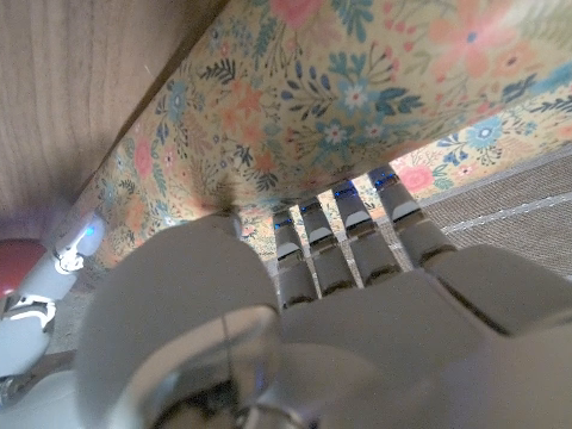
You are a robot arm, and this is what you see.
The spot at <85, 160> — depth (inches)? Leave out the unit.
7.2
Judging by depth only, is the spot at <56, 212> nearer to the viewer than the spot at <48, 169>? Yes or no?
No.
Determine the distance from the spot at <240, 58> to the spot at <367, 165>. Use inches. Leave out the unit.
2.4
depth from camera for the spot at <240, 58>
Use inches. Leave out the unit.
3.9
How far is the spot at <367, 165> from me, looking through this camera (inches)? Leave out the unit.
4.2
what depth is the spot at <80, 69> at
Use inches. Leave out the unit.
5.0
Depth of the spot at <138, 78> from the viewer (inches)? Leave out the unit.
5.3
